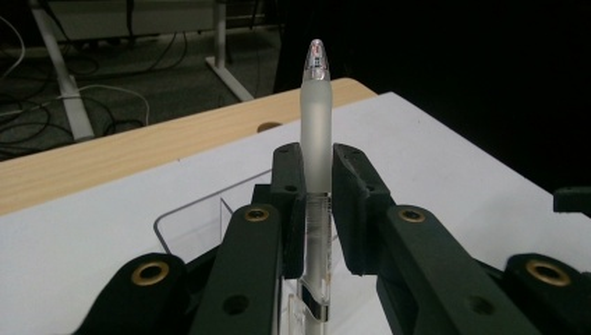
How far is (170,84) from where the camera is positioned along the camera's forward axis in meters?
1.571

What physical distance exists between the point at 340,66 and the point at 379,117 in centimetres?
95.9

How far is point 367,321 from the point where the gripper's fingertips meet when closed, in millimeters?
191

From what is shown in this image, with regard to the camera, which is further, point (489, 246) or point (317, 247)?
point (489, 246)

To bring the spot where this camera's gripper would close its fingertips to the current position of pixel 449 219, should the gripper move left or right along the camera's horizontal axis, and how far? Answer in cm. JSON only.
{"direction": "right", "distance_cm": 16.7}

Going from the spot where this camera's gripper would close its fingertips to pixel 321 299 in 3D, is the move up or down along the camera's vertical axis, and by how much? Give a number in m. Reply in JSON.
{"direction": "down", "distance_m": 0.037}

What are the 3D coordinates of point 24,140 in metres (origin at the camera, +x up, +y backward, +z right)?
(0.105, -1.142, -1.032)

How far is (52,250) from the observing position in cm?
24.6

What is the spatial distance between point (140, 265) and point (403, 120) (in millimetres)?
478

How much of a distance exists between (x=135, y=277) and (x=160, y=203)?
0.855 ft

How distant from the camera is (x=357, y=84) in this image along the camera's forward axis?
0.589 metres

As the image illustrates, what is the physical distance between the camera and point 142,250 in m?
0.259

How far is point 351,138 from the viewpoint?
1.392ft

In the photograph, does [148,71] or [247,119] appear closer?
[247,119]

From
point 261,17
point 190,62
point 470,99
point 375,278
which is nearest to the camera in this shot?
point 375,278

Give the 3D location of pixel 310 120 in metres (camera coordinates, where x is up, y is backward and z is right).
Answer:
(0.015, -0.094, 0.004)

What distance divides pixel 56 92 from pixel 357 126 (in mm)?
1518

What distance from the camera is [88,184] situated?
0.321m

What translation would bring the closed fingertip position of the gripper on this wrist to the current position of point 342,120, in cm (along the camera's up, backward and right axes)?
(7.2, -34.0, 5.9)

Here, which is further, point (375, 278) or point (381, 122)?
point (381, 122)

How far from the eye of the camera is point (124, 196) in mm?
296

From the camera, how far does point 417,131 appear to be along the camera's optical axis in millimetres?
466

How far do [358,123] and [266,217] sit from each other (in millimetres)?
405

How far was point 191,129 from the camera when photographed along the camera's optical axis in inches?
16.27

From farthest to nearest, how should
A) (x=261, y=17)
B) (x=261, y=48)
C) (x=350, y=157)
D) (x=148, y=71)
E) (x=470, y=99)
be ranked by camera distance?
1. (x=261, y=17)
2. (x=261, y=48)
3. (x=148, y=71)
4. (x=470, y=99)
5. (x=350, y=157)

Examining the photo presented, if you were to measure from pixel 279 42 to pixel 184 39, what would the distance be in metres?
0.650

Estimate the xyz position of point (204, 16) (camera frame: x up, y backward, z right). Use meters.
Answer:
(0.761, -1.510, -0.459)
